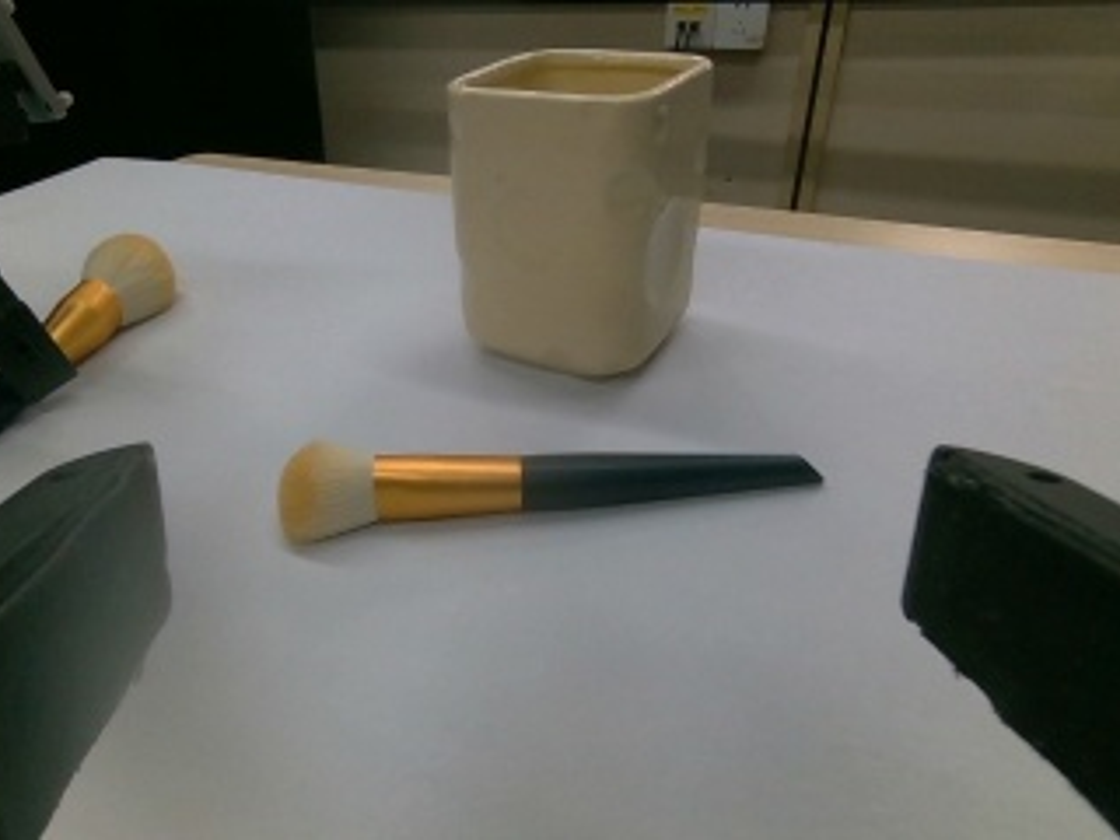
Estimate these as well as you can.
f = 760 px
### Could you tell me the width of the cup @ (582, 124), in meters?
0.095 m

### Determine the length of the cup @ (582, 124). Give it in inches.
Best guess, 5.3 in.

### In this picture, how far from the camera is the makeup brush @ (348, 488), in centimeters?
Around 23.3 cm.

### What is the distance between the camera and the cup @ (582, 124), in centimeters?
It's 24.6 cm away.

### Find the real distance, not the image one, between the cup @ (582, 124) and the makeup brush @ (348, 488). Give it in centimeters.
Around 13.9 cm, point to point.

